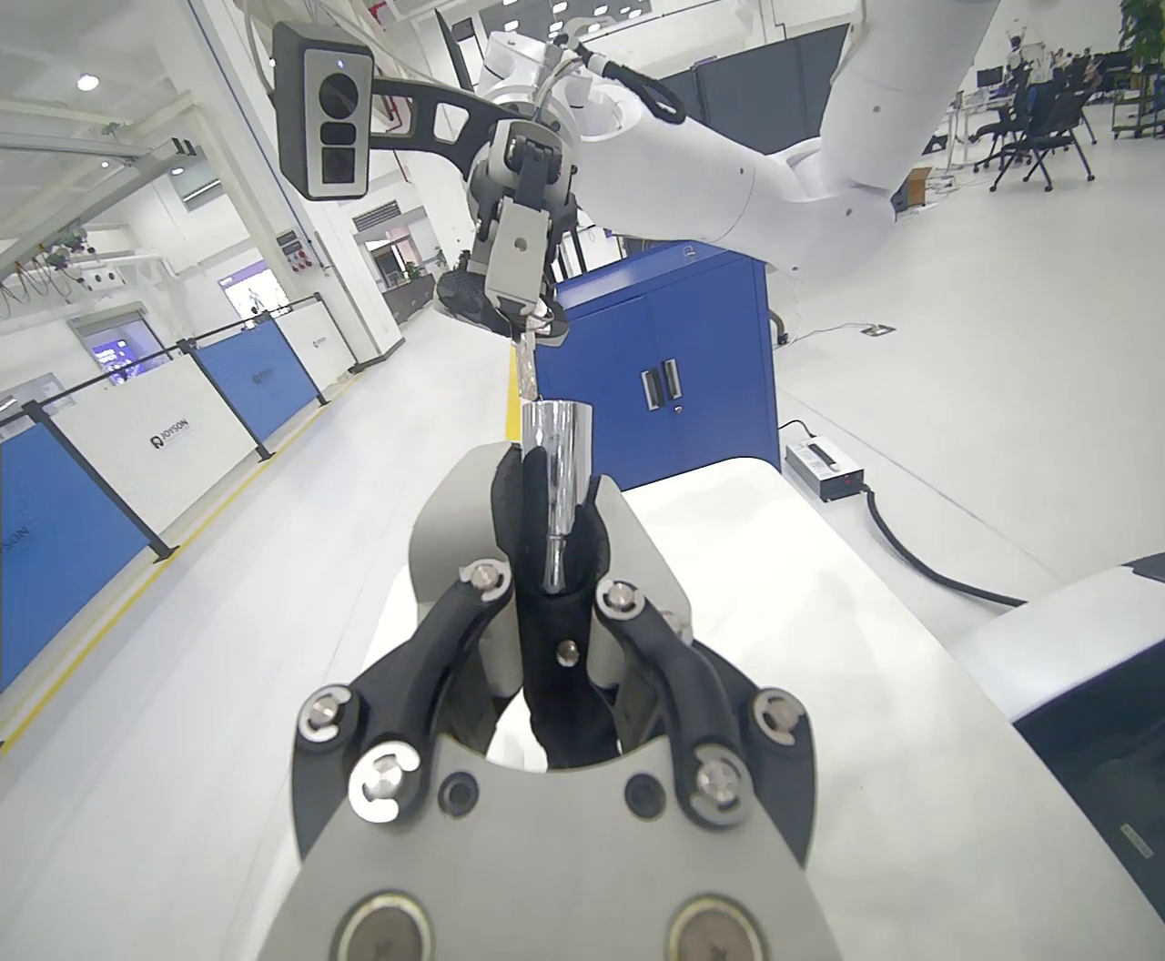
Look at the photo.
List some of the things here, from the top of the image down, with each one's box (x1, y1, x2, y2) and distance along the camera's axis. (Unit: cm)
1. blue metal cabinet: [536, 243, 779, 489], 110.2 cm
2. white partition panel: [275, 301, 356, 391], 505.6 cm
3. blue partition panel: [198, 321, 317, 440], 411.1 cm
4. white partition panel: [54, 356, 255, 531], 296.1 cm
5. white power adapter box: [785, 436, 864, 502], 131.2 cm

